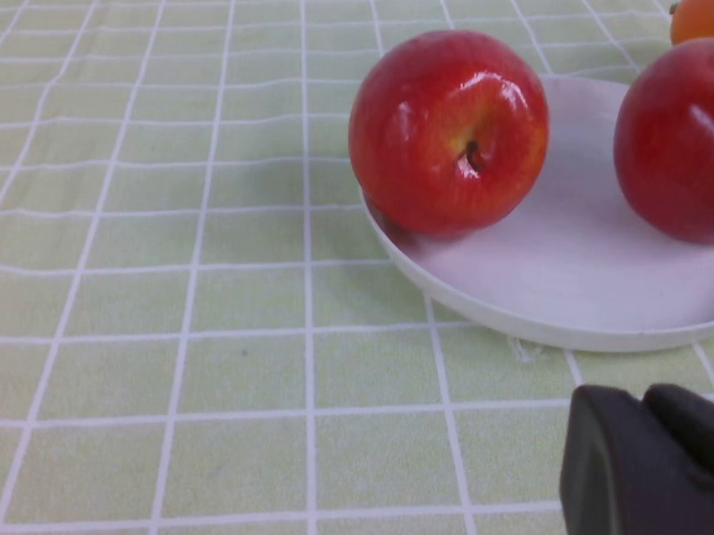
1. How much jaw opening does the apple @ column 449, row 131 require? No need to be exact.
8 cm
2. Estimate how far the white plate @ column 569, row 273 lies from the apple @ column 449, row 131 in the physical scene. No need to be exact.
8 cm
